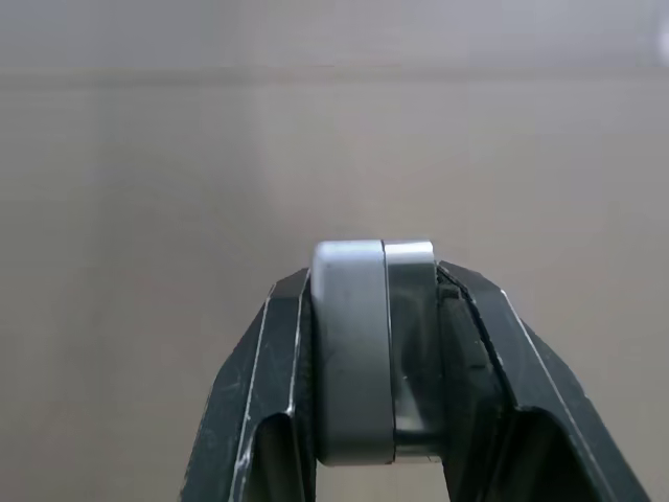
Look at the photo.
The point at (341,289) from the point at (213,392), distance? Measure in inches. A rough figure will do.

1 inch.

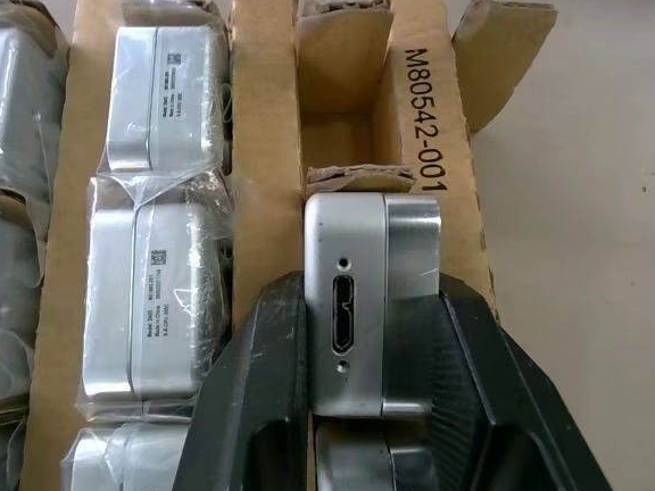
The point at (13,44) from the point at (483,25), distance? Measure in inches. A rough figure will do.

5 inches.

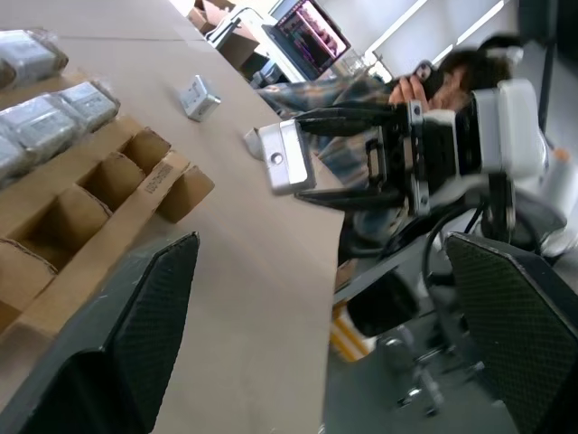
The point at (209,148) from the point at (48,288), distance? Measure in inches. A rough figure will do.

11 inches.

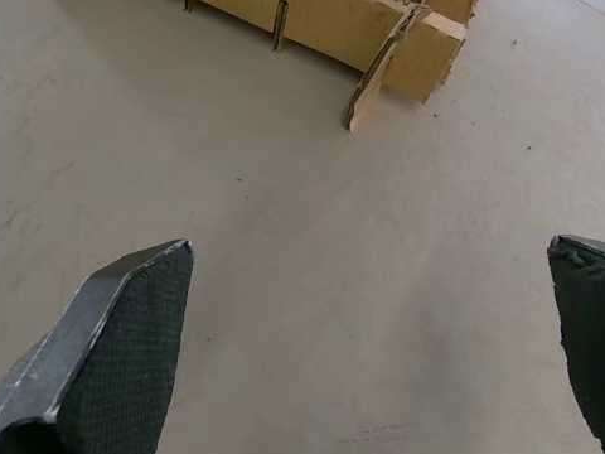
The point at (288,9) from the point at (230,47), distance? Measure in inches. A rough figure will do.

1 inch.

